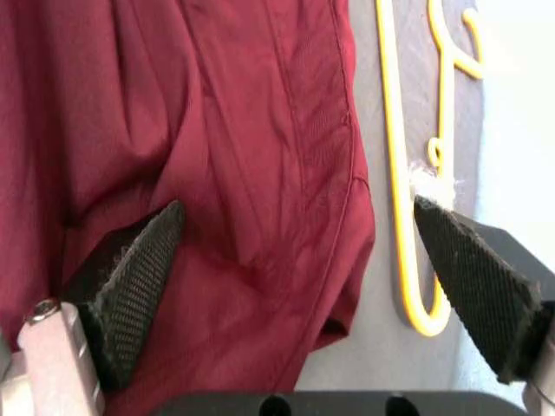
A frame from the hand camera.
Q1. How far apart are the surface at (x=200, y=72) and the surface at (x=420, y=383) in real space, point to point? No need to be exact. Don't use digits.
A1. twenty-one centimetres

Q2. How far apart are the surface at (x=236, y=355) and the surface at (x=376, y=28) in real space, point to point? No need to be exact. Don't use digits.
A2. twenty centimetres

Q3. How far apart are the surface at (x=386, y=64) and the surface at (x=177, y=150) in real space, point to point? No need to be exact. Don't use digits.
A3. sixteen centimetres

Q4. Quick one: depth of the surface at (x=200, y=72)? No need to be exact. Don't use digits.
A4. fourteen centimetres

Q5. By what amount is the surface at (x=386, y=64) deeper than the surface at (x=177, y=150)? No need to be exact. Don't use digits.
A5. eight centimetres

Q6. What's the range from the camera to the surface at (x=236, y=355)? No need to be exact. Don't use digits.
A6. twelve centimetres

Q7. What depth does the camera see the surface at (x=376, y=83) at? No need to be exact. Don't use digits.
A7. twenty centimetres

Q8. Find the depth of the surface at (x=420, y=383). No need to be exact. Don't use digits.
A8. twenty centimetres

